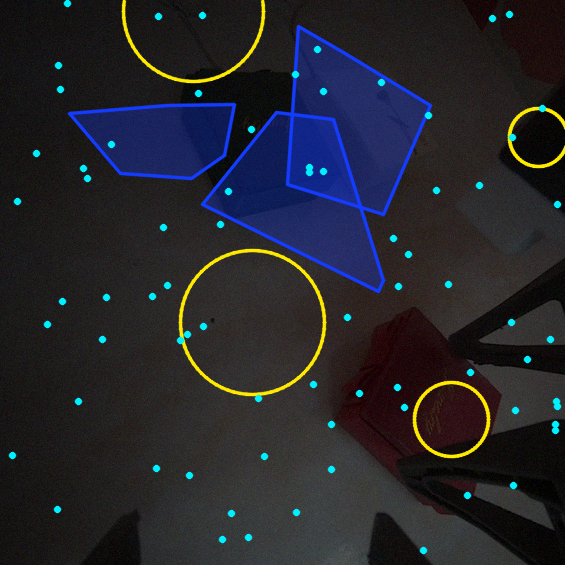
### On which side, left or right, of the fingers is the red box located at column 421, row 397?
Looks like right.

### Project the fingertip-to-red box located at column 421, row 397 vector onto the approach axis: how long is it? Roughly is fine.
11 cm forward.

